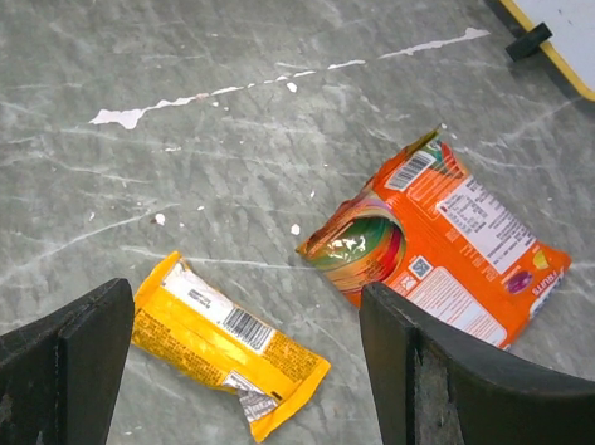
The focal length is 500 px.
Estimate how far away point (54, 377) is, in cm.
9.1
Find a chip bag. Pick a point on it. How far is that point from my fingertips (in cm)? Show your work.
Where the fingertips would meet: at (254, 286), depth: about 14.9 cm
Chip bag: at (424, 233), depth: about 32.3 cm
Forward = object depth - fingertip depth = 32.3 - 14.9 = 17.4 cm
Right of the fingertips: about 10.7 cm
Down from the fingertips: about -1.5 cm
Total distance = sqrt(forward^2 + right^2 + down^2) = sqrt(17.4^2 + 10.7^2 + (-1.5)^2) = 20.5 cm
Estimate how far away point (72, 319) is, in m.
0.10
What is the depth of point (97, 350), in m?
0.12
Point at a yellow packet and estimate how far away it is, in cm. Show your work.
Position in the image: (189, 324)
Opposite edges: (143, 282), (299, 407)
Span in pixels = sqrt((299 - 143)^2 + (407 - 282)^2) = 200 px
Actual span: about 12.6 cm
Depth = focal length * actual span / span in pixels = 500 * 12.6 / 200 = 31.5 cm
